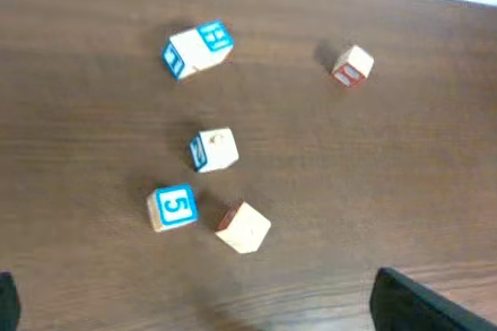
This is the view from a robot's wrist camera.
**Question:** Compared with the jaws, is the pale box @ x=212, y=145 on the left or the right?
**Answer:** right

**Question:** What is the forward (approach-axis) distance from the jaw tips to the pale box @ x=212, y=145 in inches?
**Answer:** around 8.9 inches

